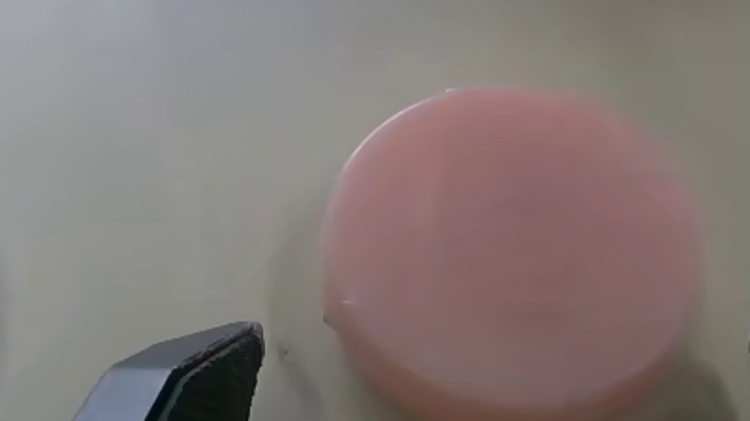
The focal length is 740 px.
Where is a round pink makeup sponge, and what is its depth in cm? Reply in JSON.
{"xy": [512, 233], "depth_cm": 10.2}
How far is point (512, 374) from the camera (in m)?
0.095
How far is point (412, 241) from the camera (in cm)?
10.2
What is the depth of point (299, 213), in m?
0.123
